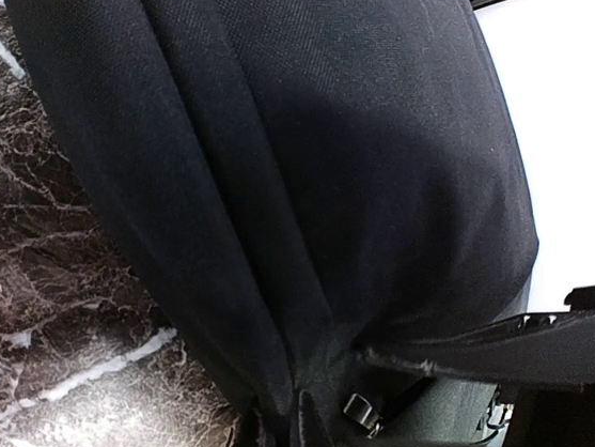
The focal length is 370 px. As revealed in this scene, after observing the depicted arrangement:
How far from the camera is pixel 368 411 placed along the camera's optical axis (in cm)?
13.2

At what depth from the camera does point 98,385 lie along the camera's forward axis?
0.12 m

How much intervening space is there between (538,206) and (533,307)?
0.21 metres

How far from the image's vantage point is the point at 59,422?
107mm

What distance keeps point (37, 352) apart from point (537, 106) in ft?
2.79

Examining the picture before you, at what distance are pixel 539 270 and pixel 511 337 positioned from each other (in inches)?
28.48

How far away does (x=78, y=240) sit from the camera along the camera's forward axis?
123mm

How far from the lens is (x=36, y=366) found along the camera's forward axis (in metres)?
0.10

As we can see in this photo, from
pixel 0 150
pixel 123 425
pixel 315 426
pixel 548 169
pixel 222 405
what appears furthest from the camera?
pixel 548 169

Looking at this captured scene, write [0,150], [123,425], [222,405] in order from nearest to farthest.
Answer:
1. [0,150]
2. [123,425]
3. [222,405]

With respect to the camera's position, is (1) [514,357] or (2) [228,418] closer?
(1) [514,357]

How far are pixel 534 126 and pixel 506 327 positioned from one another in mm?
712

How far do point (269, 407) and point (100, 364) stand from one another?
3.25 inches

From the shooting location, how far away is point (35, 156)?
11.2cm

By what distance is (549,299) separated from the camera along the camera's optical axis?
638 millimetres

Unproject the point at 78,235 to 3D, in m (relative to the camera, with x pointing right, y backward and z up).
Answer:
(-0.084, -0.123, -0.005)

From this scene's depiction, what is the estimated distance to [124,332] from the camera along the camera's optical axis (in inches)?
5.26

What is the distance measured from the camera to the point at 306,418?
0.08m

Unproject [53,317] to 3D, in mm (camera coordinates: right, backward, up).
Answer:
(-90, -113, -36)

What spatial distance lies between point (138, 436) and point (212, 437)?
40 mm

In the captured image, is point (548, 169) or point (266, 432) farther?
point (548, 169)

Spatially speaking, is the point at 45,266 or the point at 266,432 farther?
the point at 45,266

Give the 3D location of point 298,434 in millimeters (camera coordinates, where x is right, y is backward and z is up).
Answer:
(1, -74, -48)
